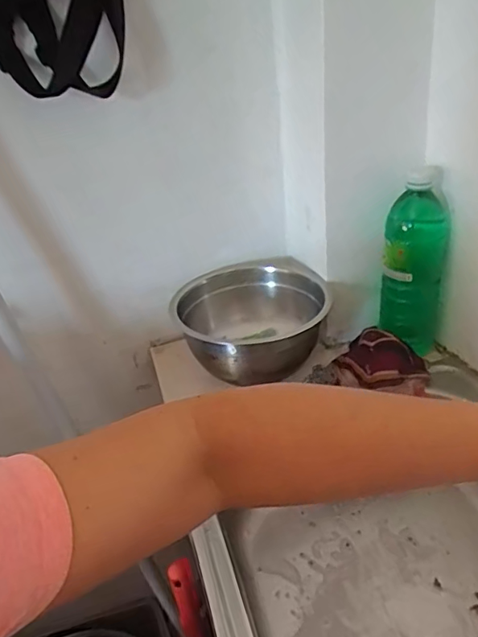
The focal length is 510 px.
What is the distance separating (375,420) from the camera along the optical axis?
11.72 inches

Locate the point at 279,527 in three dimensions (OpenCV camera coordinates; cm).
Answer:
(5.1, 26.3, 63.7)

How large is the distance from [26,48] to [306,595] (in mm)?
739

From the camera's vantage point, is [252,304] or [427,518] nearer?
[427,518]

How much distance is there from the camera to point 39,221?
0.721m

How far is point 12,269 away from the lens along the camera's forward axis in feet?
2.426

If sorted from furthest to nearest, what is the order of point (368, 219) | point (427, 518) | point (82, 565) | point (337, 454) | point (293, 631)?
point (368, 219), point (427, 518), point (293, 631), point (337, 454), point (82, 565)

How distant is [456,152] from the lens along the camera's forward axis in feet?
2.009

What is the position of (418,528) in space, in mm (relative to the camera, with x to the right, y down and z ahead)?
(219, 255, 613)

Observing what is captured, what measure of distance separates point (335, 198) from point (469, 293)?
233 millimetres

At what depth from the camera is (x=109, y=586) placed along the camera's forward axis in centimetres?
105.4

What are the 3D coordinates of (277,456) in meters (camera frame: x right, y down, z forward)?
(0.023, 0.082, 0.302)

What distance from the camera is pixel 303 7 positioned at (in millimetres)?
734

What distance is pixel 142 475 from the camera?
0.909 ft

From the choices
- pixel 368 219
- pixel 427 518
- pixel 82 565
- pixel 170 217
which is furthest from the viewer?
pixel 170 217

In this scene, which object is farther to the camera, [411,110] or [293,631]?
[411,110]

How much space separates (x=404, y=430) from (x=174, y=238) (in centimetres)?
81.4

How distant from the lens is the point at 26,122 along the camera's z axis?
2.388 ft

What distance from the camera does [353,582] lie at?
0.568m

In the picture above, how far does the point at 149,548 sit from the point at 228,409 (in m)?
0.091

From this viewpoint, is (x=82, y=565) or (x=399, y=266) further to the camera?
(x=399, y=266)

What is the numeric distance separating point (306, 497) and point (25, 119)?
661 mm

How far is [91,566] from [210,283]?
0.538 m
